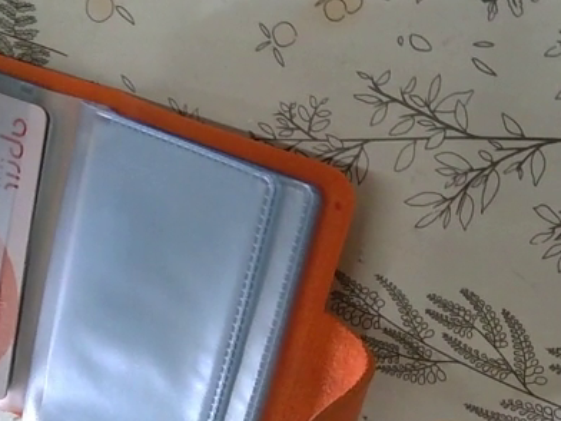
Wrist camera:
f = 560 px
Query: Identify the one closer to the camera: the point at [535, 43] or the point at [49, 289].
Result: It's the point at [535, 43].
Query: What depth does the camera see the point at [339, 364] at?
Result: 12.2 cm from the camera.
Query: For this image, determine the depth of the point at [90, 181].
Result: Maybe 13.6 cm.
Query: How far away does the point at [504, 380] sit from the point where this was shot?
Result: Around 11.8 cm.
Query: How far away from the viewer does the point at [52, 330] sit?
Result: Around 14.6 cm.
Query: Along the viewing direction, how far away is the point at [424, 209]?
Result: Depth: 12.2 cm.
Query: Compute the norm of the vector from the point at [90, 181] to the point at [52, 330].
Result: 4.2 cm
